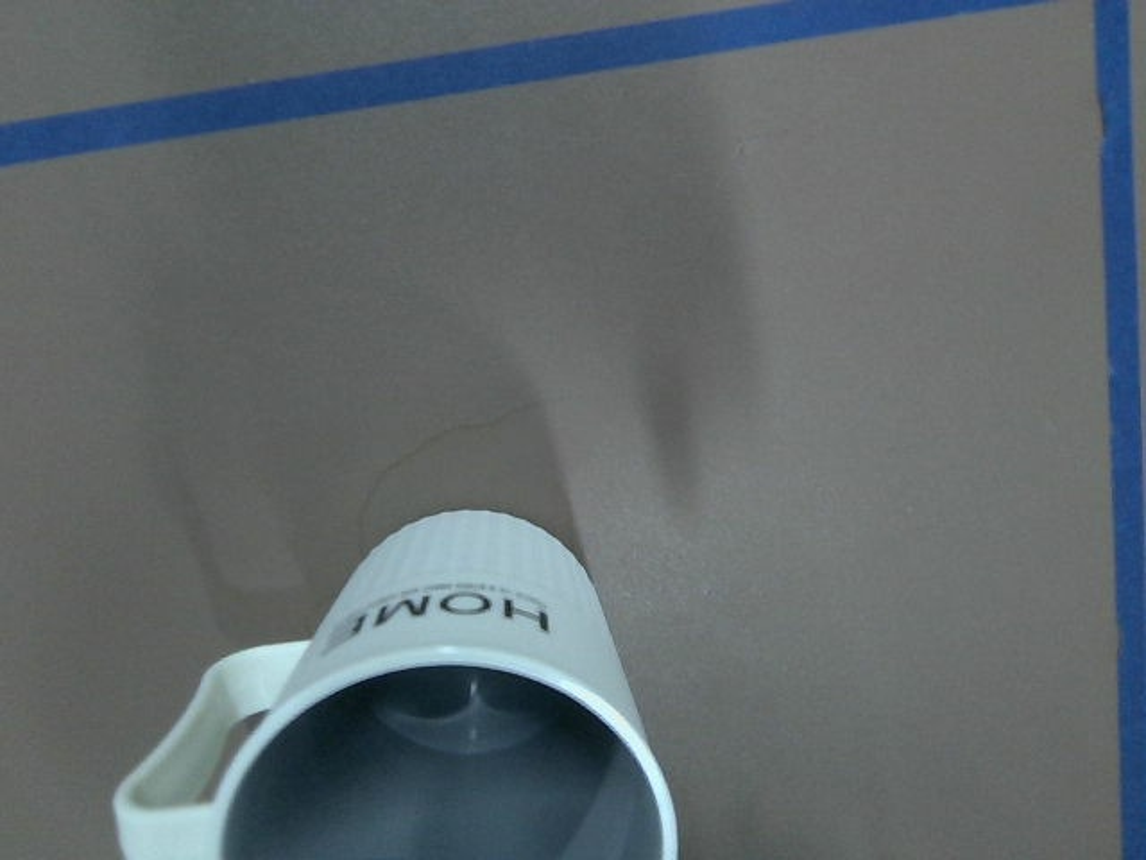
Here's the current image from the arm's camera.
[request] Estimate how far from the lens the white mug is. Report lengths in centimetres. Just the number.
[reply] 24.2
